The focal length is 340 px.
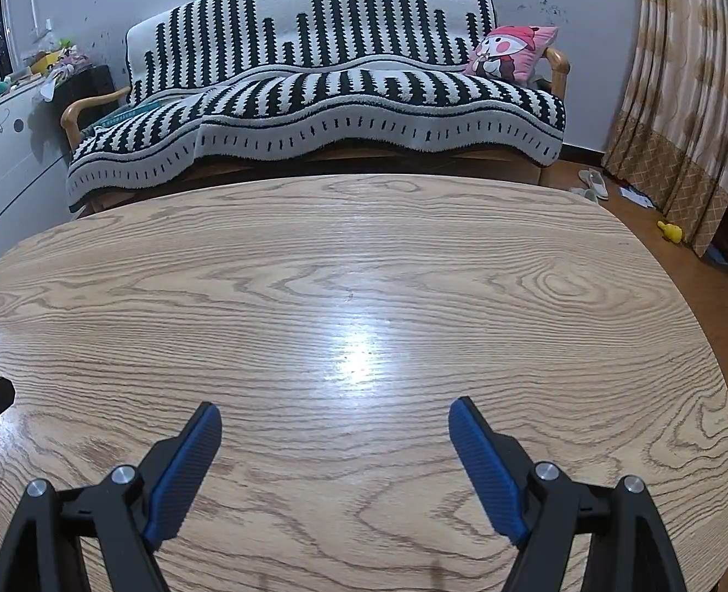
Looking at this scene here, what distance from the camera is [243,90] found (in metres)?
0.831

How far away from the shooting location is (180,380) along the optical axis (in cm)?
21.3

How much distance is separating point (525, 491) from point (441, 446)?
12.1 centimetres

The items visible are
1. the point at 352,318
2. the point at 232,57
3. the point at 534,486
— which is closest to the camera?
the point at 534,486

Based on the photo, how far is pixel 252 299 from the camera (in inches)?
10.57

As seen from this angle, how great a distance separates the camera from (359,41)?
3.409 feet

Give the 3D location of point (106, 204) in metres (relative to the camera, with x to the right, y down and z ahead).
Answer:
(-0.852, -0.326, 0.855)

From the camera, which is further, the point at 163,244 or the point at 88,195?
the point at 88,195

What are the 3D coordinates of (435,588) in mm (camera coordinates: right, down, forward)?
(42, 150, 122)

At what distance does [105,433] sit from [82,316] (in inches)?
6.15

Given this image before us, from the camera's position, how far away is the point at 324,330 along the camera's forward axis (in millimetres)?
246

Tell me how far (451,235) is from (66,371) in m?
0.399

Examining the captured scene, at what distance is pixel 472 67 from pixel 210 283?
45.90 inches

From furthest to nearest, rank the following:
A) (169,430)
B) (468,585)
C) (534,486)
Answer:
(169,430)
(468,585)
(534,486)

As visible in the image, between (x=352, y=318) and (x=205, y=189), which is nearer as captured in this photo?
(x=352, y=318)

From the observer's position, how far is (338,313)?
0.256 meters

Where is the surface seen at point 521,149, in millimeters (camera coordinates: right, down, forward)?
(475, -439, 857)

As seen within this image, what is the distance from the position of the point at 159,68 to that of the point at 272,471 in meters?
1.578

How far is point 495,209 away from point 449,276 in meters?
0.140

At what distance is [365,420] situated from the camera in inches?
7.69

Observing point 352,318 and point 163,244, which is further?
point 163,244

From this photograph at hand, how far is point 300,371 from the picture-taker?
0.220 m

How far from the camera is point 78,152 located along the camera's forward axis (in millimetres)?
740
